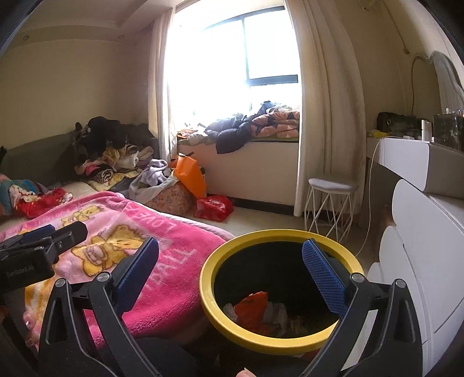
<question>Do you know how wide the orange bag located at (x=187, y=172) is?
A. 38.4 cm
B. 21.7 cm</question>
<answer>B</answer>
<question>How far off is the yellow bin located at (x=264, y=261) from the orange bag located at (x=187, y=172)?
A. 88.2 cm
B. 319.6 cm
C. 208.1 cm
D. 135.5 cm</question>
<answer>D</answer>
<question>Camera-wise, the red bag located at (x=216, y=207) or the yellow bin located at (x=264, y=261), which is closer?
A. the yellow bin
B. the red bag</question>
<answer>A</answer>
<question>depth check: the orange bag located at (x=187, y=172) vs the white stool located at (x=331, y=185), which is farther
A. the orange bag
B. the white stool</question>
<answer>A</answer>
